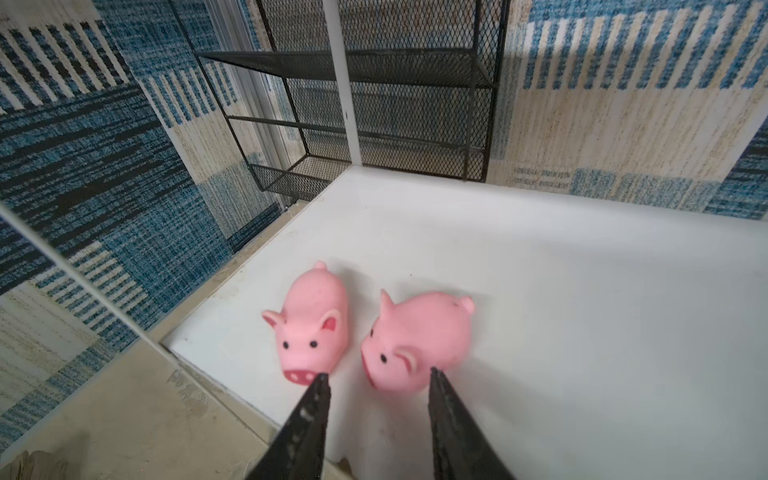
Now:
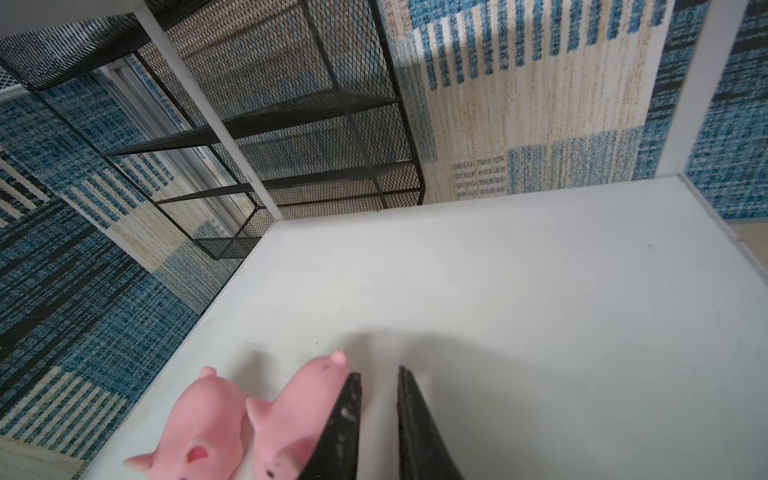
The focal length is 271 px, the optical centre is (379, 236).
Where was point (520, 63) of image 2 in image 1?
[622, 86]
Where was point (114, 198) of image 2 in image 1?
[182, 101]
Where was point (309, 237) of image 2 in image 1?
[392, 186]
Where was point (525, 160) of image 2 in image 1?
[590, 184]
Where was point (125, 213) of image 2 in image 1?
[188, 118]
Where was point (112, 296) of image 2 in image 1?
[158, 193]
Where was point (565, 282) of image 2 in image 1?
[670, 283]
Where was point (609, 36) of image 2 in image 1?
[721, 85]
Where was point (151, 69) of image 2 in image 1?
out of view
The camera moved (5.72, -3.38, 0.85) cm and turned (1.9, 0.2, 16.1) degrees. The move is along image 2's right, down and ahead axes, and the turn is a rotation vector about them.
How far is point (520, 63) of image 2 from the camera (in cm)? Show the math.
Same point in image 1: (622, 86)
Lens distortion: small, but non-square pixels can throw off triangulation
Estimated depth ≈ 27.7 cm
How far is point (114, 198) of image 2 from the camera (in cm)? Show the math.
Same point in image 1: (182, 101)
Lens distortion: small, but non-square pixels can throw off triangulation
Estimated depth ≈ 39.9 cm
